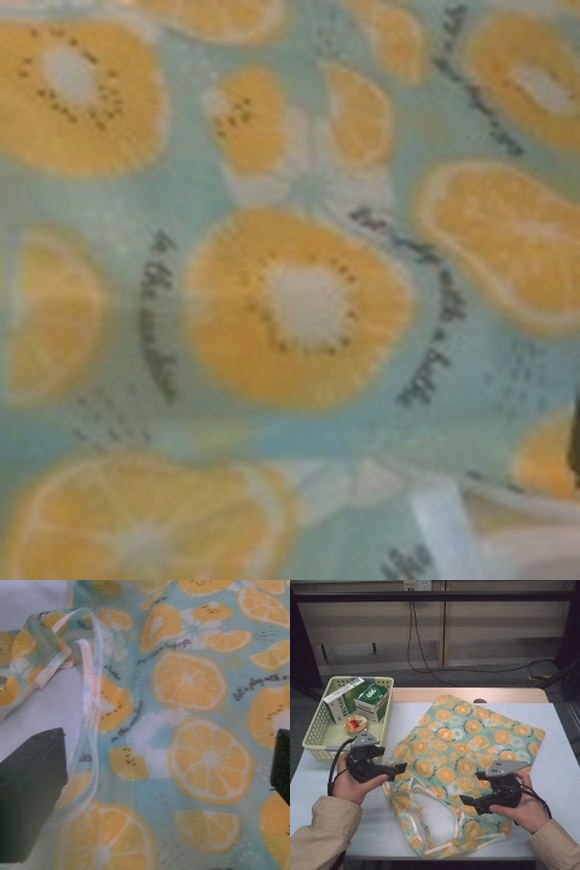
Point (x=519, y=88) and the fabric @ (x=260, y=164) differ in depth, and the closer of them is the fabric @ (x=260, y=164).
The range from the camera to point (x=505, y=164) is 0.252 m.
The distance from the camera to point (x=125, y=374) comes out to 0.181 m.
The depth of point (x=346, y=387) is 0.204 m.
In the comparison between point (x=16, y=309) and point (x=360, y=391), the closer to the camera is point (x=16, y=309).
